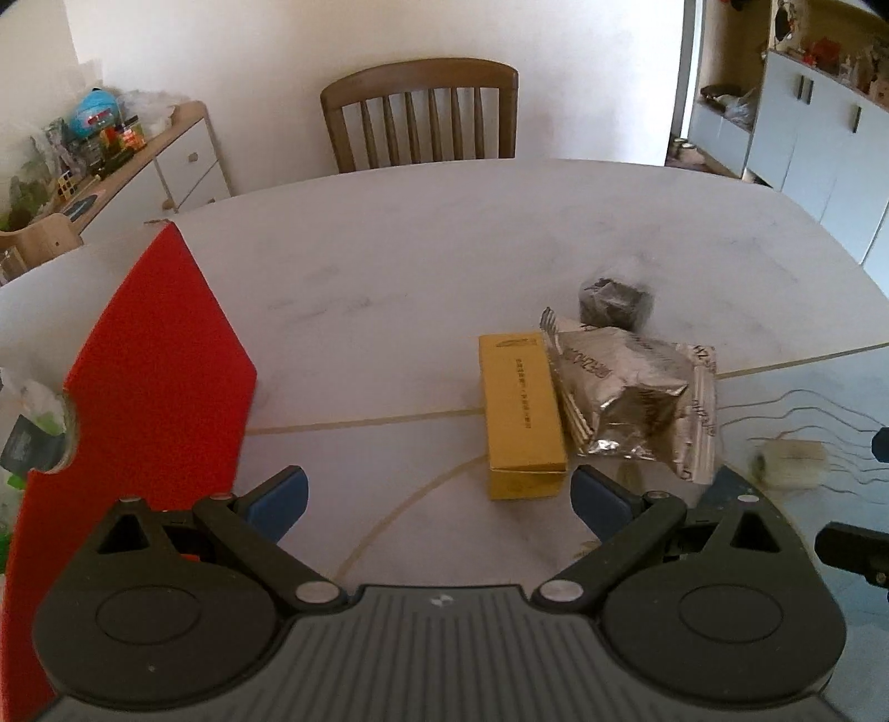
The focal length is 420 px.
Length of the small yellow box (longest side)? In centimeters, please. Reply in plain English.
About 7.2 cm.
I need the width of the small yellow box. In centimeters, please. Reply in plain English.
Best guess: 2.9 cm.
